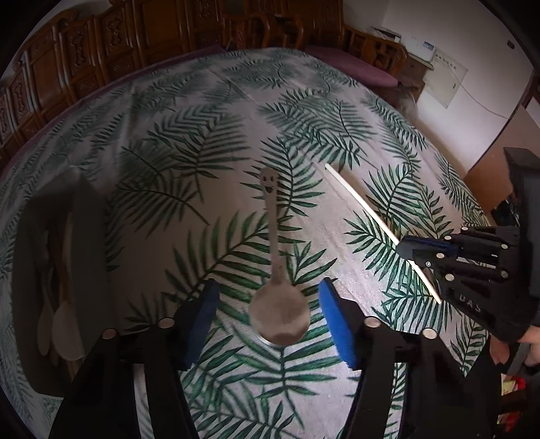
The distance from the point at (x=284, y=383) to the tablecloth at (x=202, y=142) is two hundred fifty-five millimetres.
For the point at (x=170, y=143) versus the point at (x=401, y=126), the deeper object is the point at (x=401, y=126).
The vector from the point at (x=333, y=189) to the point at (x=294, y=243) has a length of seventy-six millimetres.
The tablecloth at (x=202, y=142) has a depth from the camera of two hundred twenty-three millimetres.
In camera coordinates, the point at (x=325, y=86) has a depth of three hundred twenty-nine millimetres.
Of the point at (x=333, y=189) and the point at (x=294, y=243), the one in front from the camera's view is the point at (x=294, y=243).
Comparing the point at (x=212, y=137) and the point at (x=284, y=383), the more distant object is the point at (x=212, y=137).
